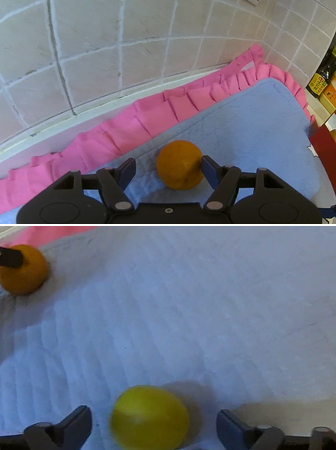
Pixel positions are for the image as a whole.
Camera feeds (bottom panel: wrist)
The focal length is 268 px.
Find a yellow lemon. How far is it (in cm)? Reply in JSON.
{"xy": [149, 420], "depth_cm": 14.8}
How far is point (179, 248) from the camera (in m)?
0.279
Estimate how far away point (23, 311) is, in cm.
25.7
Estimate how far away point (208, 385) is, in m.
0.194
